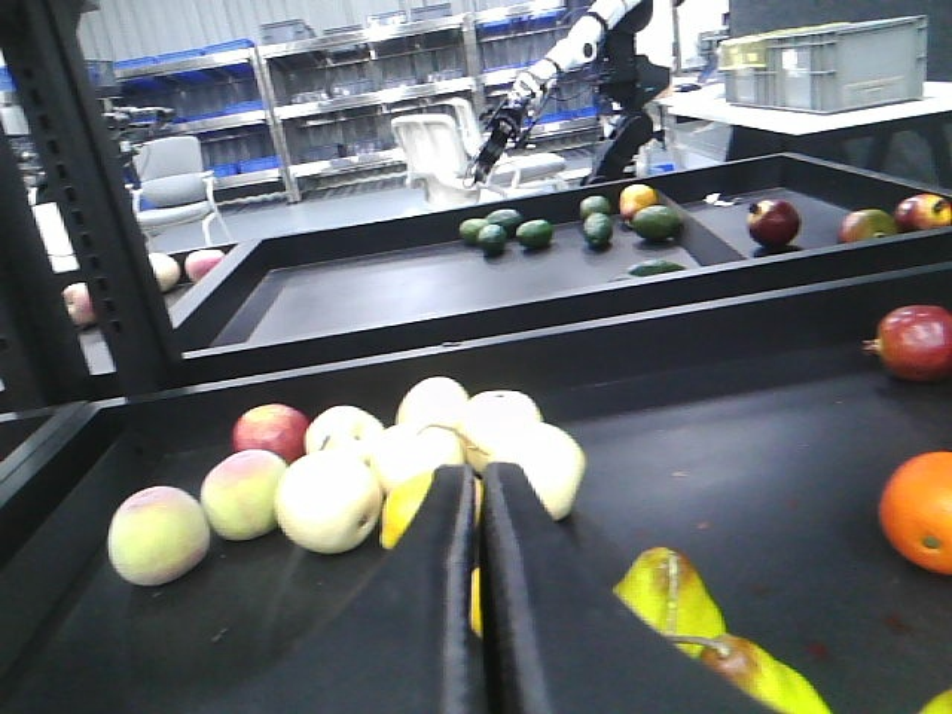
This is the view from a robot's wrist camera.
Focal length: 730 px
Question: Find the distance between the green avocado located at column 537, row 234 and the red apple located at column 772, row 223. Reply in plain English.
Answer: Looks like 43.3 cm.

